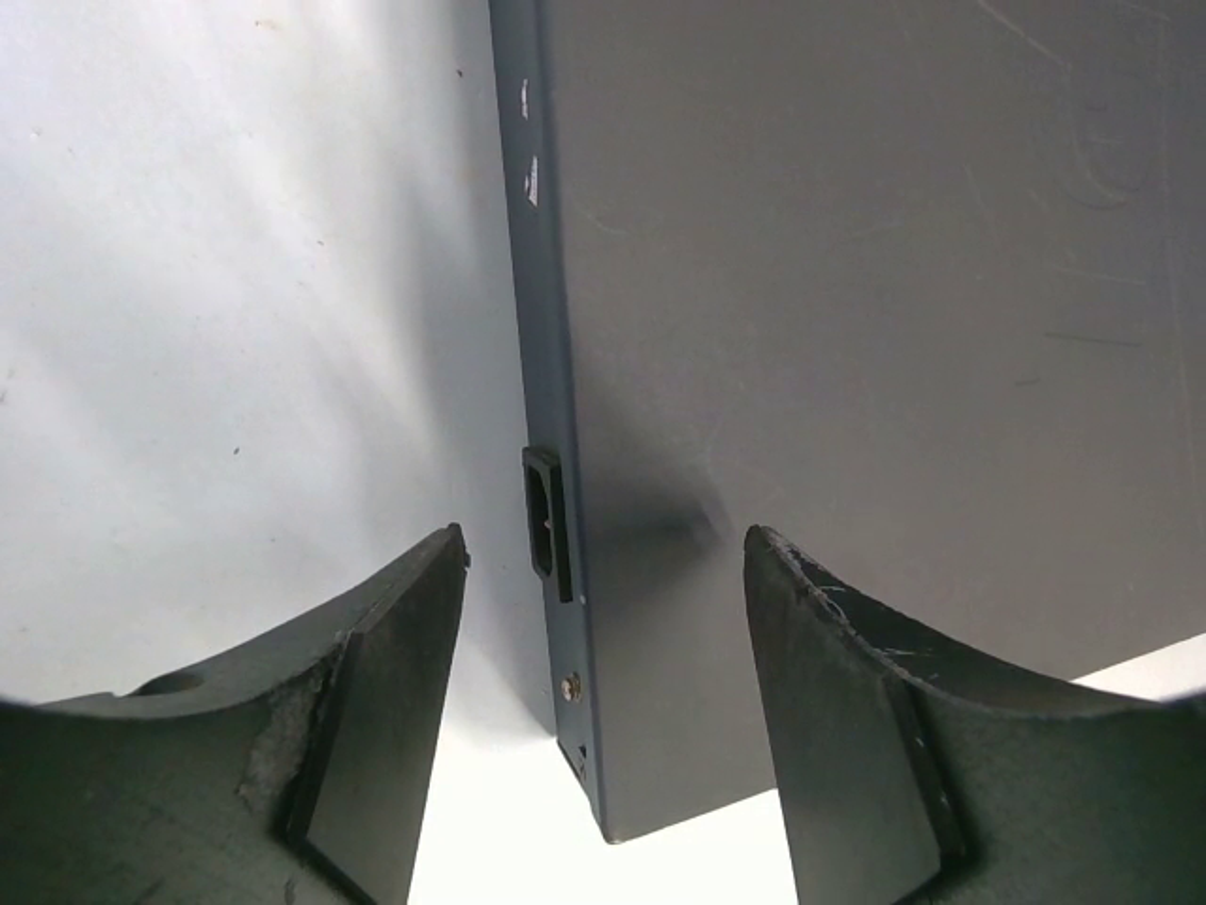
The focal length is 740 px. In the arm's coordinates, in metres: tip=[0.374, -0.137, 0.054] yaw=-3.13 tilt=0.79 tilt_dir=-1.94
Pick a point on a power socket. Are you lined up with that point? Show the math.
Power socket: pixel (545, 510)
Where the gripper would land if lowered straight down: (600, 546)
Gap right in the picture ≈ -0.006 m
Gap up in the picture ≈ 0.003 m
Picture right, in the arm's axes = (cos(yaw), sin(yaw)) = (cos(-3.13), sin(-3.13)) = (-1.000, -0.012)
Picture up, in the arm's axes = (-sin(yaw), cos(yaw)) = (0.012, -1.000)
Move = gap right × picture right + gap up × picture up = -0.006 × (-1.000, -0.012) + 0.003 × (0.012, -1.000) = (0.006, -0.003) m
Target = tip + move = (0.374, -0.137) + (0.006, -0.003) = (0.380, -0.140) m
Distance to move = √(0.006² + (-0.003)²) = 0.007 m
Lined up (within 0.02 m)? 0.007 < 0.02, so yes
